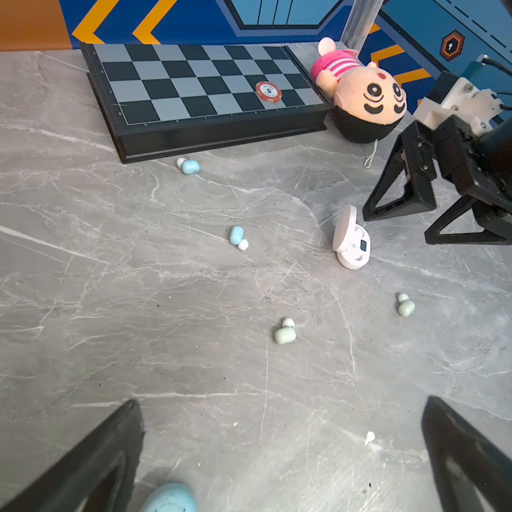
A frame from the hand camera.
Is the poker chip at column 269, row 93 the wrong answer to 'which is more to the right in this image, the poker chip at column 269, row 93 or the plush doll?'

Yes.

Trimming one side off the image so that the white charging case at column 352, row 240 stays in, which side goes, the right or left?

Left.

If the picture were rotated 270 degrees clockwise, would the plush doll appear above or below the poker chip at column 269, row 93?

Above.

